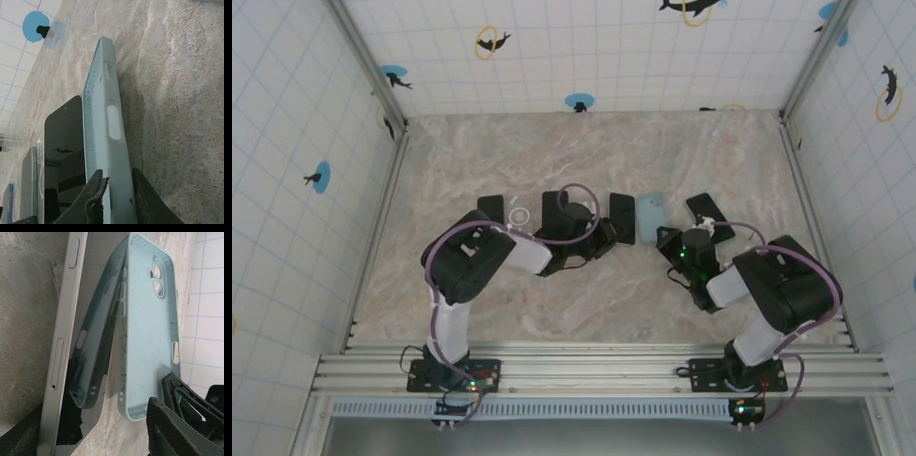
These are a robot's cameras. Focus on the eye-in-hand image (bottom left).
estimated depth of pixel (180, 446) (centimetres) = 6
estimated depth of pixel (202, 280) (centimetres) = 58
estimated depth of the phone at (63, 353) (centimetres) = 7
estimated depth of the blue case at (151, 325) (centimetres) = 17
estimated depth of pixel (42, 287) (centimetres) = 8
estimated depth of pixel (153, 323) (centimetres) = 17
